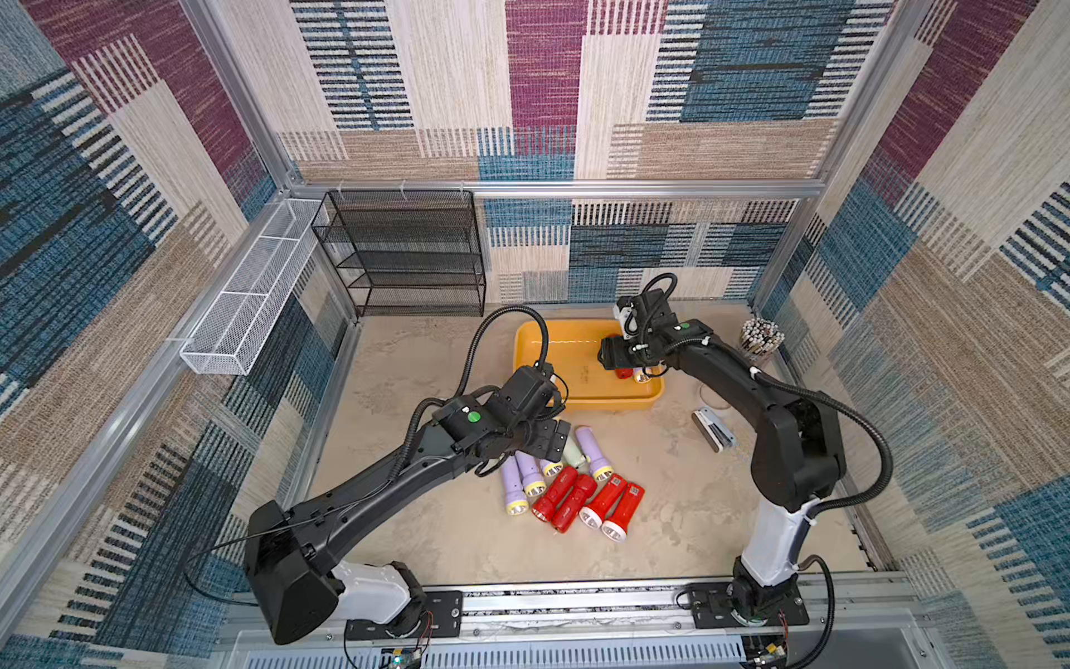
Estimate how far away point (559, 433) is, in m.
0.69
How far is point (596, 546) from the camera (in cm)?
82.2
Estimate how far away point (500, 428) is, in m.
0.52
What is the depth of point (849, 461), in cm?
91.8
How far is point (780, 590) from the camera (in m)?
0.65
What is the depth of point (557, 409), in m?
0.60
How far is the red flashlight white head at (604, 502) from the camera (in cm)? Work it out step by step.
True span ≈ 11.7 cm
Opposite edges: (586, 525), (621, 478)
Apparent span = sqrt((621 - 586)^2 + (525 - 478)^2) = 59 px
Focal length ≈ 420 px
Depth = focal length * true span / apparent span = 420 * 11.7 / 59 = 83.3 cm
